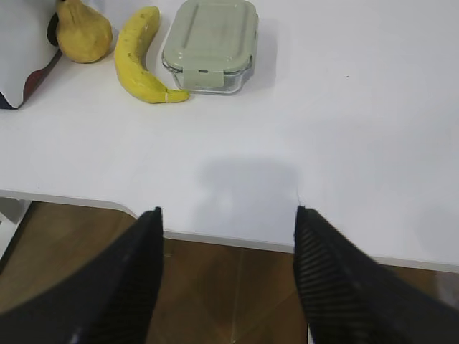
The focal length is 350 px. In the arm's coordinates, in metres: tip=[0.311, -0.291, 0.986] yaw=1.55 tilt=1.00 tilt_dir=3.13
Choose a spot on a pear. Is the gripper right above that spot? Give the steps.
Pear: at (82, 32)
Spot straight below the gripper: (229, 323)
Gap right in the image ~ -0.178 m
Gap up in the image ~ 0.333 m
Image right, in the arm's axes = (cos(yaw), sin(yaw)) = (cos(1.55), sin(1.55)) = (0.021, 1.000)
Image up, in the arm's axes = (-sin(yaw), cos(yaw)) = (-1.000, 0.021)
Move = gap right * image right + gap up * image up = -0.178 * (0.021, 1.000) + 0.333 * (-1.000, 0.021) = (-0.337, -0.171) m
Target = tip + move = (0.311, -0.291) + (-0.337, -0.171) = (-0.026, -0.462) m
Distance to move = sqrt((-0.337)**2 + (-0.171)**2) = 0.378 m
Lined up (within 0.02 m)? 0.378 >= 0.02, so no
